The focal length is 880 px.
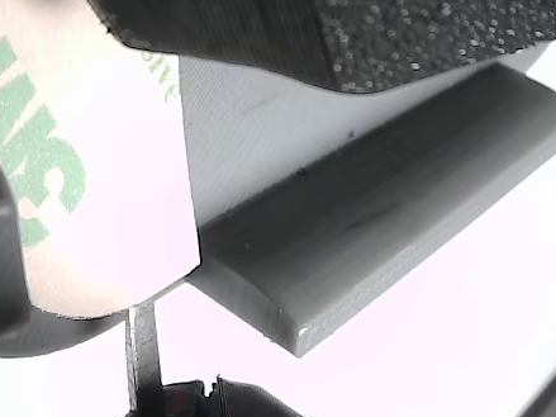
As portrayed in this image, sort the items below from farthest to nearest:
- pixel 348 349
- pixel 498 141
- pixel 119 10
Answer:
pixel 348 349
pixel 498 141
pixel 119 10

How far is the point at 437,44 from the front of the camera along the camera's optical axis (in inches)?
2.73

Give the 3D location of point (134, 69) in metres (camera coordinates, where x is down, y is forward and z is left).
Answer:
(-0.016, 0.096, 0.016)

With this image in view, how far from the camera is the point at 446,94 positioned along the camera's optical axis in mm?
160

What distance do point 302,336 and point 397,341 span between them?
0.807 feet

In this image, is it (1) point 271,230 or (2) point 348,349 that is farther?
(2) point 348,349

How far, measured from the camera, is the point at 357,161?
0.459 ft

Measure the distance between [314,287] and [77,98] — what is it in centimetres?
4.3

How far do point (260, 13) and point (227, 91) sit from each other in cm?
4.9

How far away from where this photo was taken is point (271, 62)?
0.071m

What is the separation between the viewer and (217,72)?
10.9 centimetres

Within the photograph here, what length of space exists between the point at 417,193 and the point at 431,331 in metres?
0.256

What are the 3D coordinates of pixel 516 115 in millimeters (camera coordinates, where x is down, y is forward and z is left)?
(-18, 159, -45)

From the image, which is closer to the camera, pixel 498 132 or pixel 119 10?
pixel 119 10

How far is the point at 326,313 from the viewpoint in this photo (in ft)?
0.378

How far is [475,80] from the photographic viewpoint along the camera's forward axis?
16.7 centimetres

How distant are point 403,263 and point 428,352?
0.909ft

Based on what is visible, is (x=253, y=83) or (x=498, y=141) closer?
(x=253, y=83)

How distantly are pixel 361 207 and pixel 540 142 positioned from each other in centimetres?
4.6

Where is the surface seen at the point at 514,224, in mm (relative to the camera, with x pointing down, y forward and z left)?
(8, 417, -116)

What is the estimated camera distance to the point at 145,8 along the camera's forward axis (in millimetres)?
69

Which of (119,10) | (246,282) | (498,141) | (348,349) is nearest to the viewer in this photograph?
(119,10)

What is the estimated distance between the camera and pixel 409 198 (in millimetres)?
135
